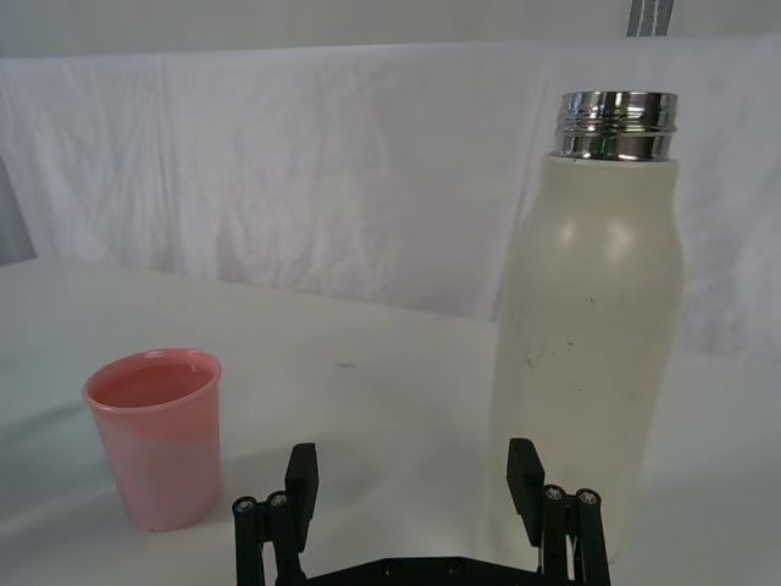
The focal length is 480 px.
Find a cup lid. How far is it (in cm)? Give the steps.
Location: (618, 127)
Opposite edges: (558, 122), (675, 128)
Size in the image = √((675 - 558)² + (128 - 122)²) = 117 px
Actual size ≈ 3.9 cm
Depth = focal length × actual size / size in the image = 480 × 3.9 / 117 = 16.0 cm
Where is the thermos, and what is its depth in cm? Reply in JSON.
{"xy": [587, 355], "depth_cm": 17.5}
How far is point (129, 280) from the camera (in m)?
0.688
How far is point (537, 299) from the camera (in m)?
0.180
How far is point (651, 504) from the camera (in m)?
0.293
